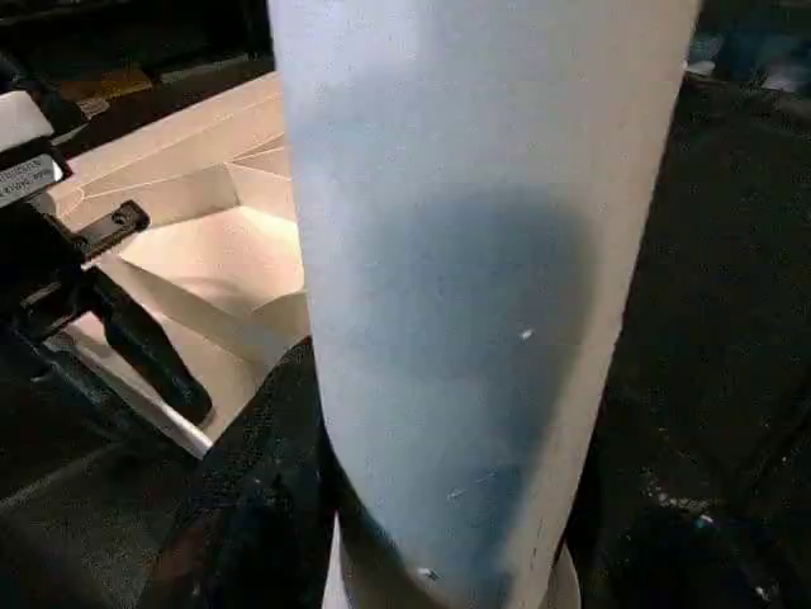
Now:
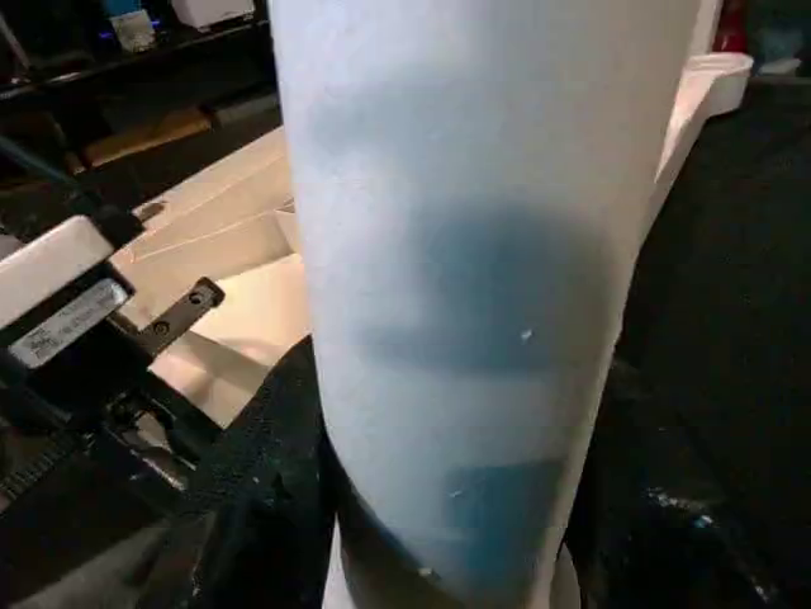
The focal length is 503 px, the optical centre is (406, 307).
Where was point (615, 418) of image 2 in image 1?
on the gripper
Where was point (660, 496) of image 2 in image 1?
on the gripper
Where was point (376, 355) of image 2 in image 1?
moved
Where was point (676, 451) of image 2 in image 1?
on the gripper
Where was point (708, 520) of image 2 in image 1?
on the gripper
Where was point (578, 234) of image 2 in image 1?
on the gripper
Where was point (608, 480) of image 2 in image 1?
on the gripper
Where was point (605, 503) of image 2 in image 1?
on the gripper
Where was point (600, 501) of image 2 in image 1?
on the gripper
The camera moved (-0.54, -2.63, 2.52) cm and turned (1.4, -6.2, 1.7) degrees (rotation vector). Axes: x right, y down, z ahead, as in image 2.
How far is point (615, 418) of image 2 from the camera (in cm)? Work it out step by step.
In image 1: it moves with the camera, so can't triangulate
Estimated depth ≈ 7.2 cm
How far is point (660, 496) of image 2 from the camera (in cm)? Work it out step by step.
In image 1: it moves with the camera, so can't triangulate
Estimated depth ≈ 6.0 cm
